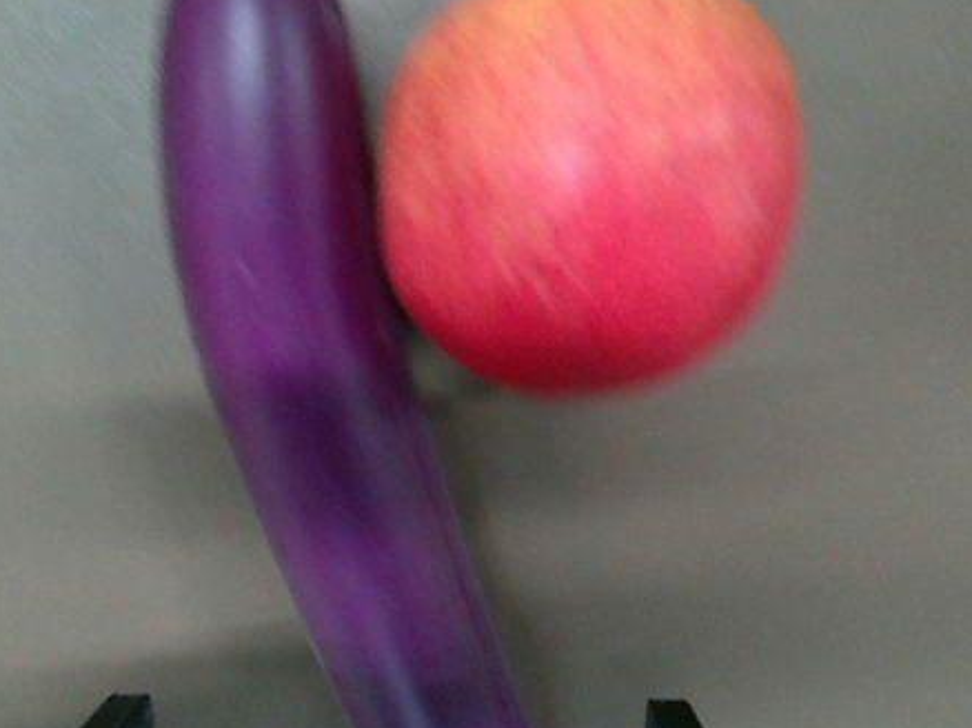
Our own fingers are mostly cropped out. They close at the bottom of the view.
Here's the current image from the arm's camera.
### left/right distance from the fingertips to the eggplant at (294,318)
2.0 cm left

### As seen by the hand camera, should the hand move up or down to line up on the eggplant at (294,318)?
up

